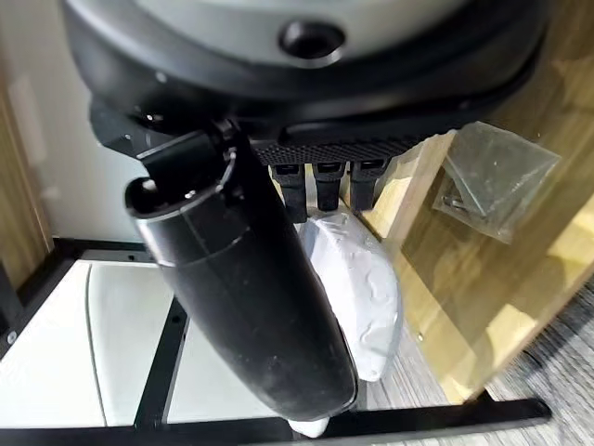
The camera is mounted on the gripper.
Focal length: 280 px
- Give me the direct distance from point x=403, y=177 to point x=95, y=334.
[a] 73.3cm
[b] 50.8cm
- a
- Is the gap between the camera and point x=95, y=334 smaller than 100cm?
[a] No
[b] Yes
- b
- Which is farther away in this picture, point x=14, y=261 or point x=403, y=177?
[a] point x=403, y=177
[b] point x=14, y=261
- b
